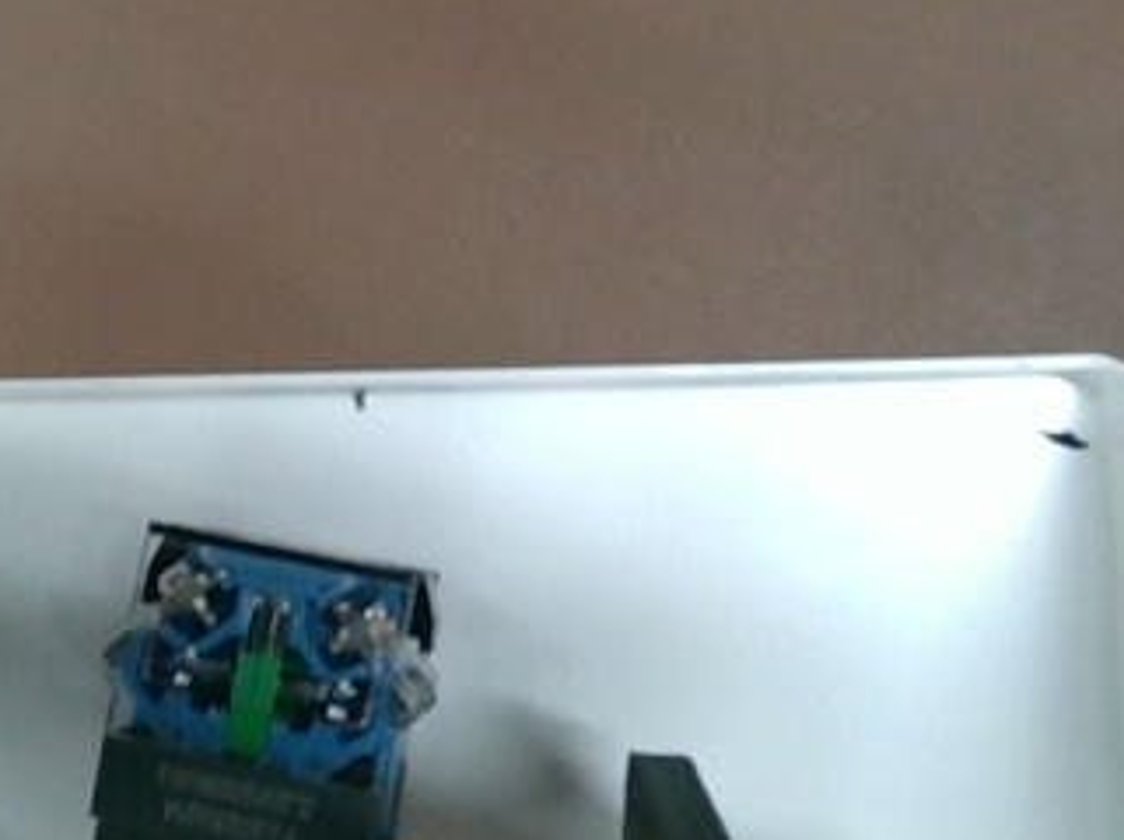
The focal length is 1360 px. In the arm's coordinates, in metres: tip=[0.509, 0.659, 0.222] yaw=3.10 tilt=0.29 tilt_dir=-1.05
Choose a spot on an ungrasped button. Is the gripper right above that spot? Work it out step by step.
Ungrasped button: pixel (260, 754)
Spot straight below the gripper: (280, 792)
Gap right in the picture ≈ 0.000 m
Gap up in the picture ≈ 0.006 m
Picture right, in the arm's axes = (cos(yaw), sin(yaw)) = (cos(3.10), sin(3.10)) = (-0.999, 0.042)
Picture up, in the arm's axes = (-sin(yaw), cos(yaw)) = (-0.042, -0.999)
Move = gap right × picture right + gap up × picture up = 0.000 × (-0.999, 0.042) + 0.006 × (-0.042, -0.999) = (0.000, -0.006) m
Target = tip + move = (0.509, 0.659) + (0.000, -0.006) = (0.509, 0.653) m
Length of the move = √(0.000² + (-0.006)²) = 0.006 m
Lined up (within 0.02 m)? 0.006 < 0.02, so yes
